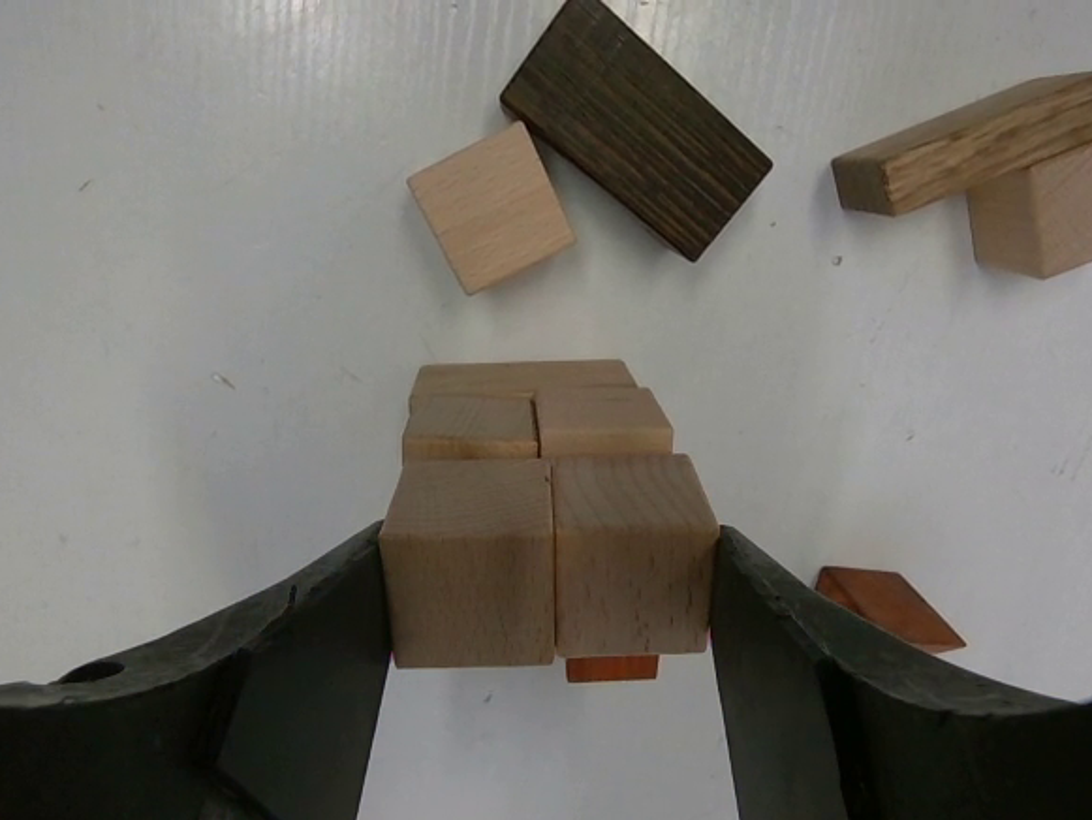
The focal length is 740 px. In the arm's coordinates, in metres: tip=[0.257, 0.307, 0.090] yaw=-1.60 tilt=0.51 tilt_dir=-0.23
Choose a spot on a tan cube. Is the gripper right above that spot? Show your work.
Tan cube: pixel (467, 531)
Spot straight below the gripper: (554, 538)
Error right in the picture ≈ -0.016 m
Error up in the picture ≈ 0.012 m
Picture right, in the arm's axes = (cos(yaw), sin(yaw)) = (cos(-1.60), sin(-1.60)) = (-0.029, -1.000)
Picture up, in the arm's axes = (-sin(yaw), cos(yaw)) = (1.000, -0.029)
Move = error right × picture right + error up × picture up = -0.016 × (-0.029, -1.000) + 0.012 × (1.000, -0.029) = (0.012, 0.016) m
Target = tip + move = (0.257, 0.307) + (0.012, 0.016) = (0.269, 0.323) m
Distance to move = √(0.012² + 0.016²) = 0.02000 m
Lined up (within 0.02 m)? 0.02000 ≥ 0.02, so no
